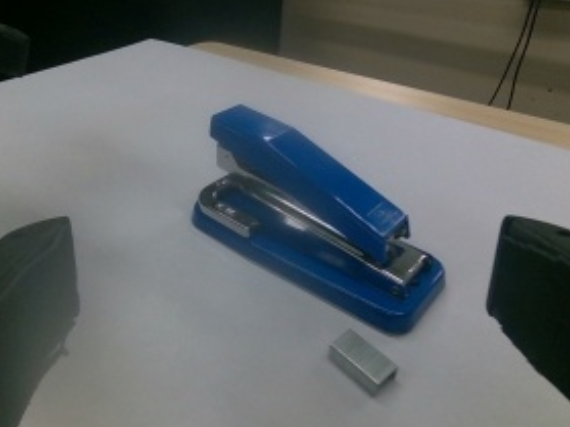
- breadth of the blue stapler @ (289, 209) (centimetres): 5.7
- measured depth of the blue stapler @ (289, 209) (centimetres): 22.3
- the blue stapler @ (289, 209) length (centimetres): 12.8
